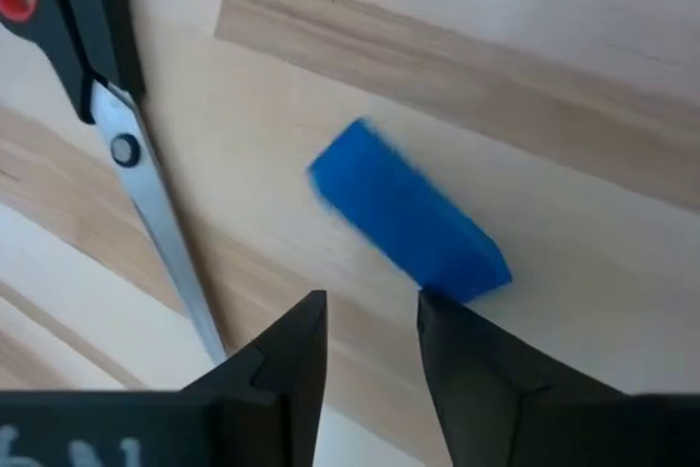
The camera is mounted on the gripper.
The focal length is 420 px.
<question>After a horizontal mirror of the image, is the scissors found to the right or left of the blue eraser?</question>
<answer>right</answer>
<question>Which of the blue eraser or the scissors survives longer if the picture is cropped upward from its bottom?</question>
<answer>the scissors</answer>
<question>Using pixel coordinates with the origin at the top-left corner, does the blue eraser have a smaller x value than the scissors?</question>
<answer>no</answer>
